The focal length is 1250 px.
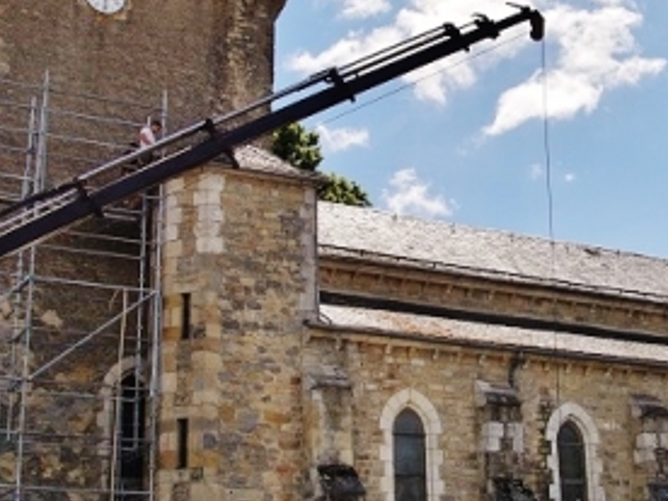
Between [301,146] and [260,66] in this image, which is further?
[301,146]

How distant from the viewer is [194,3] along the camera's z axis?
90.1 feet

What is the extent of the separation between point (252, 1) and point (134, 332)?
832 cm

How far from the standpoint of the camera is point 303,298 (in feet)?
75.9

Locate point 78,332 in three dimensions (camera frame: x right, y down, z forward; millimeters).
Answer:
(-4688, 1494, 23742)

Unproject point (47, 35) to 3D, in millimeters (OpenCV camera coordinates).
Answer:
(-5776, -4372, 25596)

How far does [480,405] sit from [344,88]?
7403 mm

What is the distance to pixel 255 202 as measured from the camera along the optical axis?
2345 cm

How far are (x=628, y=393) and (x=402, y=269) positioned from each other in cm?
550

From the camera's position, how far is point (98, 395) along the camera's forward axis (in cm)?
2342

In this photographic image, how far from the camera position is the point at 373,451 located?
2303 cm

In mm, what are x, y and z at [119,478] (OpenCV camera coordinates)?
(-3739, 3980, 22750)

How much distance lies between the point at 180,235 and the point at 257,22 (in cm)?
709

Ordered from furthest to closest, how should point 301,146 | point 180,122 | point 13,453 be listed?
1. point 301,146
2. point 180,122
3. point 13,453

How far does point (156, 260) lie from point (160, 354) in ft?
5.83

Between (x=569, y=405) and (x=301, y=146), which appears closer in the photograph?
(x=569, y=405)

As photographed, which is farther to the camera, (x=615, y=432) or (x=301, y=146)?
(x=301, y=146)

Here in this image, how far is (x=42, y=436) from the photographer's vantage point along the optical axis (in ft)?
74.2

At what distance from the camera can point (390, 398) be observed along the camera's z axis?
925 inches

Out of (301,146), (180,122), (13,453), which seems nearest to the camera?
(13,453)

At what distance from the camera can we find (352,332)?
2313cm

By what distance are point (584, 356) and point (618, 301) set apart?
15.4ft

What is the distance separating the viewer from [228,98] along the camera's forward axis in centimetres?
2723
